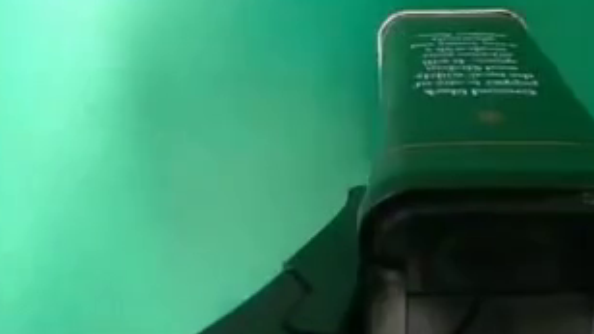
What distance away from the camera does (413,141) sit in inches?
2.97

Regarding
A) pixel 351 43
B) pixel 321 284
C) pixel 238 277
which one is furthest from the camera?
pixel 238 277

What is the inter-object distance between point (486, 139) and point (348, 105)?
90 millimetres

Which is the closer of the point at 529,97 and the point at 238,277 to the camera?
the point at 529,97

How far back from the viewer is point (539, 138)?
7.4cm

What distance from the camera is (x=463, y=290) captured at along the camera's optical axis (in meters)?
0.068

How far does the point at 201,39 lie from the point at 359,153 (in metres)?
0.050

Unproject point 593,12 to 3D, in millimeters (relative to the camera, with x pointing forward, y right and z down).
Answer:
(152, 78, -40)

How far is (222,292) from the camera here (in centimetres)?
18.8

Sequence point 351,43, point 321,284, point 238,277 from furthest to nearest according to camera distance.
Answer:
point 238,277, point 351,43, point 321,284

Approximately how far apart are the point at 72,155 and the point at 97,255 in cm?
3.0

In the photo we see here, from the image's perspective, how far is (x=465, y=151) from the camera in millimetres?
72

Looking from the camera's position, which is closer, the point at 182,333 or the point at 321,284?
the point at 321,284

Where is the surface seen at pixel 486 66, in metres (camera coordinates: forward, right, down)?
(0.098, 0.031, -0.016)

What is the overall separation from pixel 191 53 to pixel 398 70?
72mm

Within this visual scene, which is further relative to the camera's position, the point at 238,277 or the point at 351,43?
the point at 238,277

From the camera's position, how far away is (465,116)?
8.1 cm

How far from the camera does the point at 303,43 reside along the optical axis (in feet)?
0.513

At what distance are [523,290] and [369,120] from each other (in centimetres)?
10.2

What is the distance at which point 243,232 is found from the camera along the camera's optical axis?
0.180 m

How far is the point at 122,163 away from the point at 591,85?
127 millimetres

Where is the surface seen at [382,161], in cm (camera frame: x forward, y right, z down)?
(7.5, 1.1, -0.1)

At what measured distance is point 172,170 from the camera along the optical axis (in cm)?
17.1
